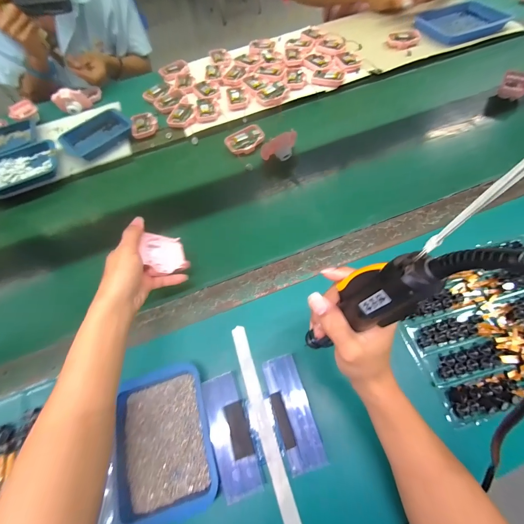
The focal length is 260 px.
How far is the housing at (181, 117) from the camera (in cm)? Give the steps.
Edges: (166, 119), (195, 119)
Real size ≈ 7.2 cm
Size in pixels = 195 − 166 = 29 px
Distance from the camera = focal length × real size ÷ size in pixels = 260 × 7.2 ÷ 29 = 64.6 cm
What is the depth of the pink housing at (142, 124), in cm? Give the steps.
Edges: (130, 126), (158, 126)
Real size ≈ 6.8 cm
Size in pixels = 158 − 130 = 28 px
Distance from the camera = focal length × real size ÷ size in pixels = 260 × 6.8 ÷ 28 = 63.1 cm
